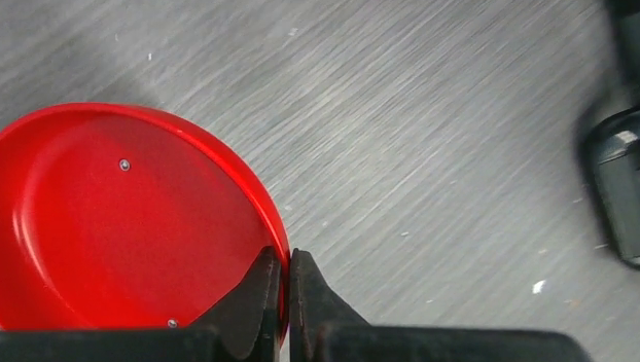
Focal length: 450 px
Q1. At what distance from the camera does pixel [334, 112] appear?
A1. 237 mm

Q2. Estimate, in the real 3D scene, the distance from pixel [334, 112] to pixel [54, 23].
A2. 134 mm

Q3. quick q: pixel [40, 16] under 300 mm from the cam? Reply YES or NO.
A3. YES

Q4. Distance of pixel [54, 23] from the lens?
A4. 176 mm

